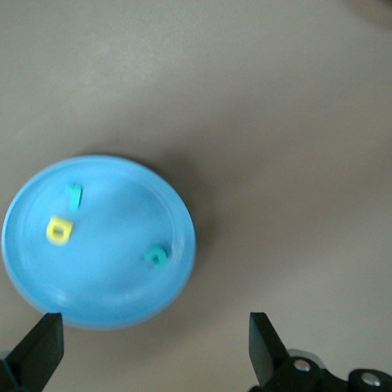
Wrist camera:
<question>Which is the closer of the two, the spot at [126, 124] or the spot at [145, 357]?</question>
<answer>The spot at [126, 124].</answer>
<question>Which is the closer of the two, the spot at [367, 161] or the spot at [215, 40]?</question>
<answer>The spot at [215, 40].</answer>
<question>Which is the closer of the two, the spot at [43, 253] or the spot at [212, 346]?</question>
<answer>The spot at [43, 253].</answer>
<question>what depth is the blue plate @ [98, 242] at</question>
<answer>13.4 inches.</answer>
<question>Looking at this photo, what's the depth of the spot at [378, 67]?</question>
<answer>13.7 inches.</answer>
